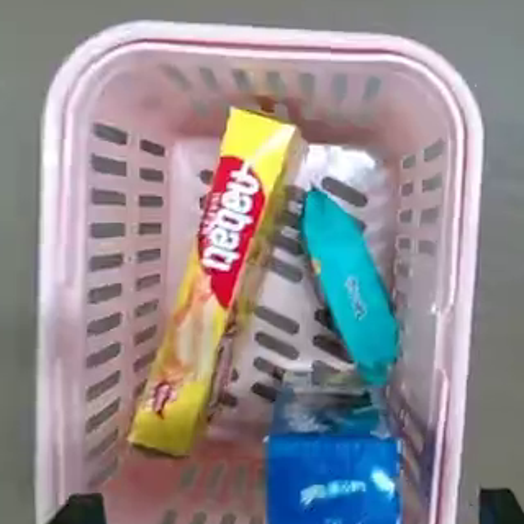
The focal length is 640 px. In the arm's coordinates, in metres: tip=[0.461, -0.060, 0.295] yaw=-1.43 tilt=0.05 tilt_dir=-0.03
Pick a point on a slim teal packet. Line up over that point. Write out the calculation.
Slim teal packet: at (351, 285)
Spot straight below the gripper: (318, 324)
Offset right in the image ≈ 0.020 m
Offset up in the image ≈ 0.030 m
Image right, in the arm's axes = (cos(yaw), sin(yaw)) = (cos(-1.43), sin(-1.43)) = (0.140, -0.990)
Image up, in the arm's axes = (-sin(yaw), cos(yaw)) = (0.990, 0.140)
Move = offset right · image right + offset up · image up = 0.020 · (0.140, -0.990) + 0.030 · (0.990, 0.140) = (0.033, -0.016) m
Goal = tip + move = (0.461, -0.060) + (0.033, -0.016) = (0.494, -0.076) m
Length of the move = √(0.033² + (-0.016)²) = 0.037 m
Lined up to begin with (within 0.02 m)? 0.037 ≥ 0.02, so no
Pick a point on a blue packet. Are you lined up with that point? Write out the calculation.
Blue packet: at (333, 451)
Spot straight below the gripper: (318, 324)
Offset right in the image ≈ 0.009 m
Offset up in the image ≈ -0.031 m
Image right, in the arm's axes = (cos(yaw), sin(yaw)) = (cos(-1.43), sin(-1.43)) = (0.140, -0.990)
Image up, in the arm's axes = (-sin(yaw), cos(yaw)) = (0.990, 0.140)
Move = offset right · image right + offset up · image up = 0.009 · (0.140, -0.990) + (-0.031) · (0.990, 0.140) = (-0.029, -0.013) m
Goal = tip + move = (0.461, -0.060) + (-0.029, -0.013) = (0.432, -0.073) m
Length of the move = √((-0.029)² + (-0.013)²) = 0.032 m
Lined up (within 0.02 m)? 0.032 ≥ 0.02, so no
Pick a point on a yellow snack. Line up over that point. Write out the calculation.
Yellow snack: at (259, 154)
Spot straight below the gripper: (318, 324)
Offset right in the image ≈ -0.030 m
Offset up in the image ≈ 0.106 m
Image right, in the arm's axes = (cos(yaw), sin(yaw)) = (cos(-1.43), sin(-1.43)) = (0.140, -0.990)
Image up, in the arm's axes = (-sin(yaw), cos(yaw)) = (0.990, 0.140)
Move = offset right · image right + offset up · image up = -0.030 · (0.140, -0.990) + 0.106 · (0.990, 0.140) = (0.101, 0.045) m
Goal = tip + move = (0.461, -0.060) + (0.101, 0.045) = (0.562, -0.015) m
Length of the move = √(0.101² + 0.045²) = 0.111 m
Lined up to begin with (within 0.02 m)? 0.111 ≥ 0.02, so no
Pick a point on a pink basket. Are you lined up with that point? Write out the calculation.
Pink basket: at (140, 97)
Spot straight below the gripper: (318, 324)
Offset right in the image ≈ -0.095 m
Offset up in the image ≈ 0.138 m
Image right, in the arm's axes = (cos(yaw), sin(yaw)) = (cos(-1.43), sin(-1.43)) = (0.140, -0.990)
Image up, in the arm's axes = (-sin(yaw), cos(yaw)) = (0.990, 0.140)
Move = offset right · image right + offset up · image up = -0.095 · (0.140, -0.990) + 0.138 · (0.990, 0.140) = (0.123, 0.113) m
Goal = tip + move = (0.461, -0.060) + (0.123, 0.113) = (0.584, 0.053) m
Length of the move = √(0.123² + 0.113²) = 0.167 m
Lined up (within 0.02 m)? 0.167 ≥ 0.02, so no
